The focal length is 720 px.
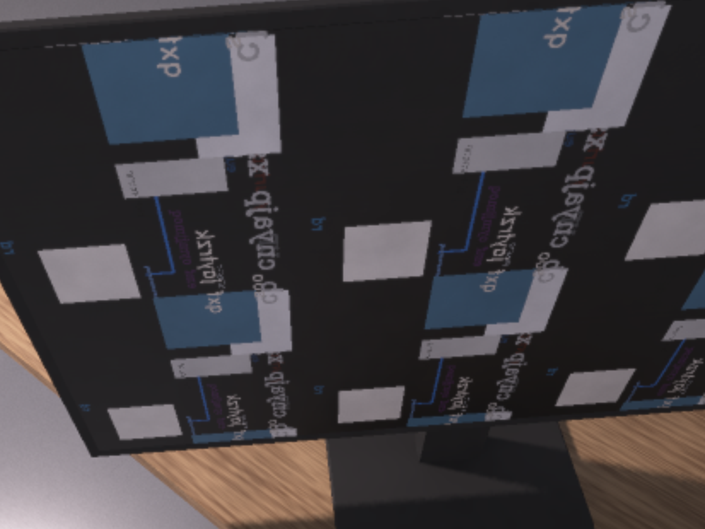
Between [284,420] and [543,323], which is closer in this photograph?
[543,323]

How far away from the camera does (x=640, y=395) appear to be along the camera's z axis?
0.59 meters

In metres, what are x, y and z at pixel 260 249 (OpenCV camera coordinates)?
(-0.053, -0.008, 0.414)

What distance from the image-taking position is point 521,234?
17.07 inches

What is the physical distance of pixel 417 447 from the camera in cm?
66.9

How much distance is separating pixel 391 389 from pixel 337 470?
151mm

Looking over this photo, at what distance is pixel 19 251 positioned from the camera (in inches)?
15.33

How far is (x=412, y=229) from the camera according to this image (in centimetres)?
41.8

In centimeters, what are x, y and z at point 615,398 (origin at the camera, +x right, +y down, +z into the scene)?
(20.6, 10.6, 59.4)

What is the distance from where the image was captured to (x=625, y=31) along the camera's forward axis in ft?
1.12

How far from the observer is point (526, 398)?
0.58m

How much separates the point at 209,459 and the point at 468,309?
12.59 inches

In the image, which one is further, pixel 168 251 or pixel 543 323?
pixel 543 323

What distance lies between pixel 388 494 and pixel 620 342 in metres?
0.24

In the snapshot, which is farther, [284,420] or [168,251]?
[284,420]

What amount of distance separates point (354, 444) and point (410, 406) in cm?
12.8

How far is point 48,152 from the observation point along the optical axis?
0.34 metres
